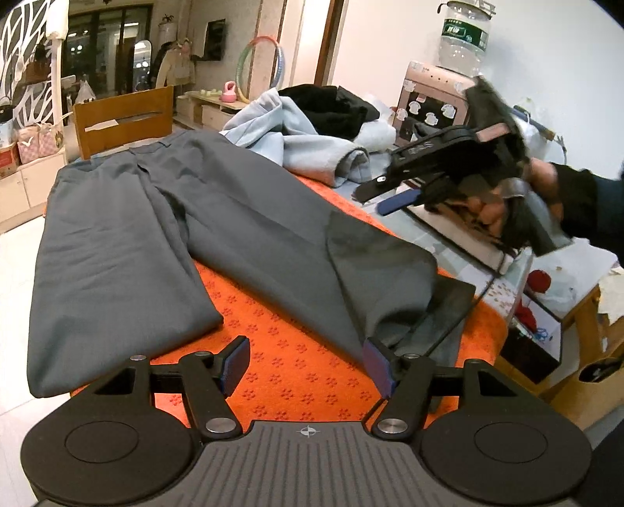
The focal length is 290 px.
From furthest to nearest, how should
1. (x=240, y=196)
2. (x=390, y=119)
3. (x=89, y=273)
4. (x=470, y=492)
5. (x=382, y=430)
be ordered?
(x=390, y=119), (x=240, y=196), (x=89, y=273), (x=382, y=430), (x=470, y=492)

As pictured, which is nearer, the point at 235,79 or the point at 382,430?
the point at 382,430

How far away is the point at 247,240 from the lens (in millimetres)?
373

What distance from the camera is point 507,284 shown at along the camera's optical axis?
43.8 cm

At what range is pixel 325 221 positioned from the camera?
0.432 meters

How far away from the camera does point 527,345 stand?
67.8 centimetres

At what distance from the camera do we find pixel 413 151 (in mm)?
226

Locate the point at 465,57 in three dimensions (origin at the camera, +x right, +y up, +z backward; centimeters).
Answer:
(56.6, 77.2, -72.2)

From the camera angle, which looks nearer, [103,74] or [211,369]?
[211,369]

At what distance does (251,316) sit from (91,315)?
6.98 inches

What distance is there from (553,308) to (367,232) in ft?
3.024

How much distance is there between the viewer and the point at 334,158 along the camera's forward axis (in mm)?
543

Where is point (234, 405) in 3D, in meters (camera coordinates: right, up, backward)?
(-0.062, -0.113, -0.223)

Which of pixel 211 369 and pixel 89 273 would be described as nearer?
pixel 211 369

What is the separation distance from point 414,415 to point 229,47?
4643 millimetres

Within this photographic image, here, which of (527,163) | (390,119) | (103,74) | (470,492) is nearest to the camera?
(470,492)

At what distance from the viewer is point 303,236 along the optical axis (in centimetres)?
40.4

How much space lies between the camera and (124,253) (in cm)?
30.9

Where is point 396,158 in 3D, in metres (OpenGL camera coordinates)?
(0.078, 0.099, -0.234)

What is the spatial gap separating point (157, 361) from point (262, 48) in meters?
3.810

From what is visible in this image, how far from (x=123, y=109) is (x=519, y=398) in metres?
1.285

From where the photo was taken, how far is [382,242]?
1.352 ft

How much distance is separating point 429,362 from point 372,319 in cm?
20.4
